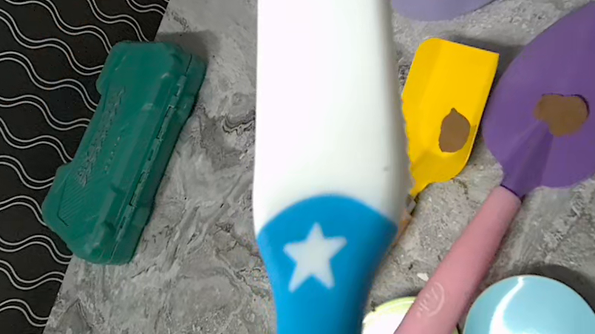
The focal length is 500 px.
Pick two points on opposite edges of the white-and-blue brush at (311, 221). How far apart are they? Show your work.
Real size ≈ 3.0 cm
Endpoints: (254, 220), (401, 225)
Apparent size = √((401 − 254)² + (225 − 220)²) = 147 px
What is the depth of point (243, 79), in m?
0.538
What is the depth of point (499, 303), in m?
0.263
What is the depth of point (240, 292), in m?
0.420
